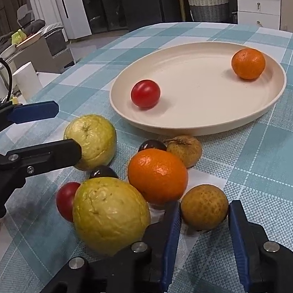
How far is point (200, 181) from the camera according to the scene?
160 millimetres

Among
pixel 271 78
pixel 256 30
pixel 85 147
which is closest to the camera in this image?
pixel 85 147

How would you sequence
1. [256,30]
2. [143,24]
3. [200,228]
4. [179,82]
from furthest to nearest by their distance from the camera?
[143,24] → [256,30] → [179,82] → [200,228]

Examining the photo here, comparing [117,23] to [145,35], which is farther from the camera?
[117,23]

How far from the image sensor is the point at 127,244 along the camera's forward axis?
0.111 metres

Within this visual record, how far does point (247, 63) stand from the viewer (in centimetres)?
21.5

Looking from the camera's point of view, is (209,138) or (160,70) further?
(160,70)

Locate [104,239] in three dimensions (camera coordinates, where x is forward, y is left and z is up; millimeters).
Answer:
(109, 26, -51)

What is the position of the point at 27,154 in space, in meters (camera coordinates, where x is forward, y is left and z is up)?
(0.114, 0.074, -0.004)

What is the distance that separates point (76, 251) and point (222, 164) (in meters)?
0.140

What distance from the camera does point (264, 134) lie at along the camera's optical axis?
17.3 centimetres

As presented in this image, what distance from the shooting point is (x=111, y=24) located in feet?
8.325

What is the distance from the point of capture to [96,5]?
2422mm

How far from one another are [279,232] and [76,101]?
321mm

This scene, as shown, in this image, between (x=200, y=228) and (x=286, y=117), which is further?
(x=286, y=117)

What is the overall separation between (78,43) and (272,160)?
11.533 ft

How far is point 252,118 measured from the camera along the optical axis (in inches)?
6.31

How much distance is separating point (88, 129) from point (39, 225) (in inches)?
4.10

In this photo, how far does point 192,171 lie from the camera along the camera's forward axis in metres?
0.169

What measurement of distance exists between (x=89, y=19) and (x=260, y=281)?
11.188 feet

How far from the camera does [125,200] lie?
0.387ft

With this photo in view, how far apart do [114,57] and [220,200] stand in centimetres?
39.7

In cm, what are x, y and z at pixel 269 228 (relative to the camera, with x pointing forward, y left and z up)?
(11.6, -8.0, -5.6)
